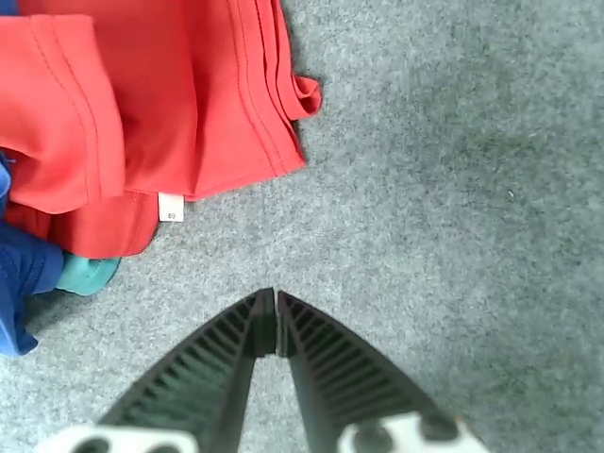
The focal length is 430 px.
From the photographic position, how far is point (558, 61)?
22.7 cm

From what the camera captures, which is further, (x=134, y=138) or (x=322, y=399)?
(x=134, y=138)

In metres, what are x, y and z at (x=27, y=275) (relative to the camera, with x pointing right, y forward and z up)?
(-0.138, 0.217, -0.024)

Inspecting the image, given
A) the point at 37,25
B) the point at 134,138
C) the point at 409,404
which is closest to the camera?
the point at 409,404

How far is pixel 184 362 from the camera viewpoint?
3.69 inches

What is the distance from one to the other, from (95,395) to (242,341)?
0.223 meters

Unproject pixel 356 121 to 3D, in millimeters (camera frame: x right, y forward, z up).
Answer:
(32, 242, 60)

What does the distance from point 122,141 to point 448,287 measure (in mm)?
184

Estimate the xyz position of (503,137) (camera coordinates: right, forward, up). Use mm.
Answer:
(111, 233, 49)

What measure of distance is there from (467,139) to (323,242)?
3.86 inches

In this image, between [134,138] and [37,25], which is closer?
[37,25]

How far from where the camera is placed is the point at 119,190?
0.197 metres

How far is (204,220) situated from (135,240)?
41mm

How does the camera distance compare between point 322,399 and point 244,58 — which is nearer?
point 322,399

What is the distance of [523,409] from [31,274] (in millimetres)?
275

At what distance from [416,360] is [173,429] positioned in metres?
0.196

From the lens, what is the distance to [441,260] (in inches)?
9.50

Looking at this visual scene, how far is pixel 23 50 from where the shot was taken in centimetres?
13.6

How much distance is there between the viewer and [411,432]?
72 mm

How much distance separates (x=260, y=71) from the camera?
0.749ft

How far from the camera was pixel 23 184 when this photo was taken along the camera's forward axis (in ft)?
0.639

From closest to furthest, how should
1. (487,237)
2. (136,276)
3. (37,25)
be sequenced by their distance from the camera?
(37,25) < (487,237) < (136,276)

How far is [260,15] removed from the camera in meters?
0.228
